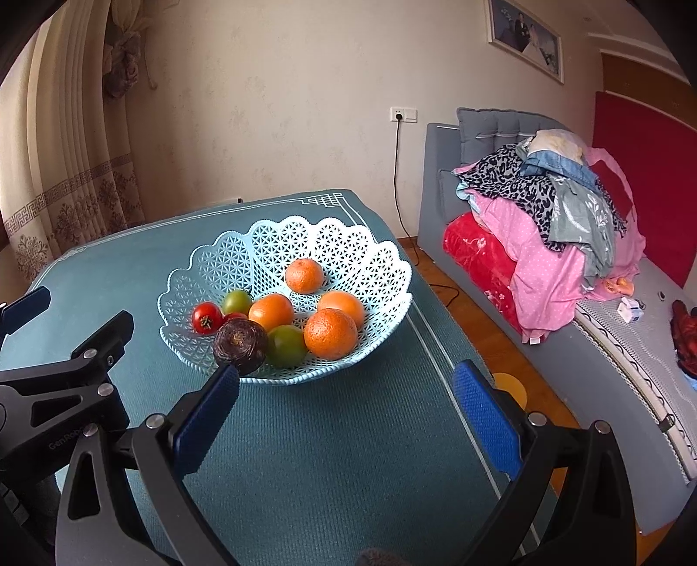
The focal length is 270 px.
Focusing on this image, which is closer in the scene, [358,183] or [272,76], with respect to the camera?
[272,76]

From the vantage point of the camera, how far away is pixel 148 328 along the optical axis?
0.782 ft

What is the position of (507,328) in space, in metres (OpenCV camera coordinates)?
(0.787, 0.200, 1.124)

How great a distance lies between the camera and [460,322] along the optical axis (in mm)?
1259

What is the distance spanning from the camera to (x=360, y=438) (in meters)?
0.163

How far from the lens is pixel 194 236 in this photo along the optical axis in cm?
41.0

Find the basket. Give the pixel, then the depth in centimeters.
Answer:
(279,244), 30.3 centimeters

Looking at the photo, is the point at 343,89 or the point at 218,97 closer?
the point at 218,97

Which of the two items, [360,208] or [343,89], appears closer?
[360,208]

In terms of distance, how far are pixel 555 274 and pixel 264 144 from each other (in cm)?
149.8

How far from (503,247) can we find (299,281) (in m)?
1.197

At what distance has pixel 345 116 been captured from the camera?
4.144 feet

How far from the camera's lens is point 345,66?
108.2cm

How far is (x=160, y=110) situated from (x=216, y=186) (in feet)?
1.898

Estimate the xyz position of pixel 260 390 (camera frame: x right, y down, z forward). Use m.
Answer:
(-0.067, 0.081, 0.193)

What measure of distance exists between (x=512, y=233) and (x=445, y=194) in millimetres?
544

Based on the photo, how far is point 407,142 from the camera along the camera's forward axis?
4.723 feet

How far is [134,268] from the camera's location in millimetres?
334
